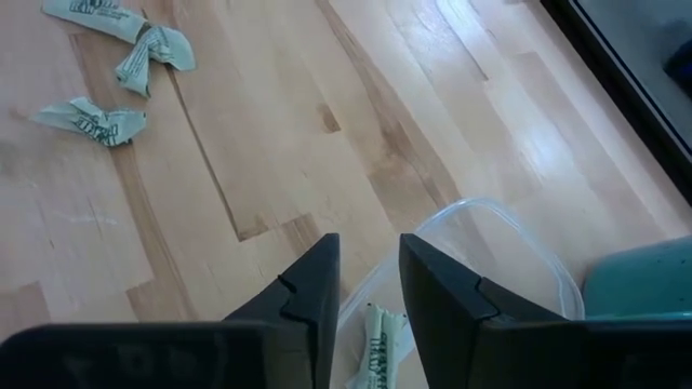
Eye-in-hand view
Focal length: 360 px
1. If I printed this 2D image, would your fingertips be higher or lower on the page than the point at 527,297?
higher
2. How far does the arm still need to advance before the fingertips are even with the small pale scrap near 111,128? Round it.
9 centimeters
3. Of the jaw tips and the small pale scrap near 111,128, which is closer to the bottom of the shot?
the jaw tips
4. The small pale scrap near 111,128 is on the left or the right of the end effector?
left
